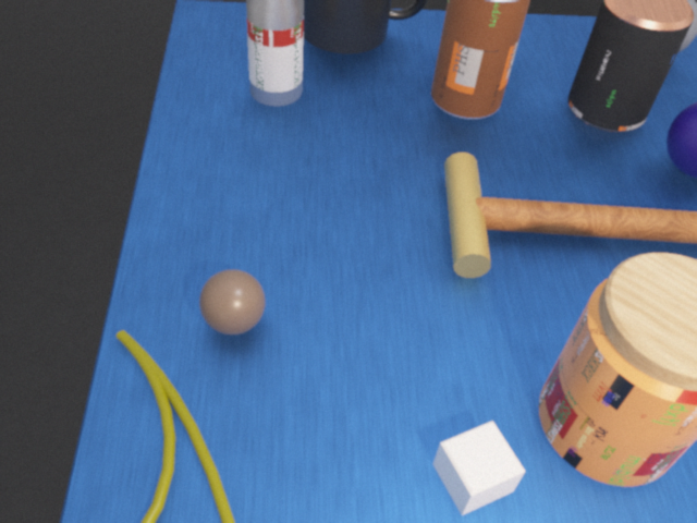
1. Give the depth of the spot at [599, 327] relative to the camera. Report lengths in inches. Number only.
14.4
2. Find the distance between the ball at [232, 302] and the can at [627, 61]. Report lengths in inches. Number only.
15.3
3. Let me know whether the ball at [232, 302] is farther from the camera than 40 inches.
nope
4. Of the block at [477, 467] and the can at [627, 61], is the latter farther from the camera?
yep
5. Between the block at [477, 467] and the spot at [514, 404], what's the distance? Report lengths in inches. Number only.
3.0
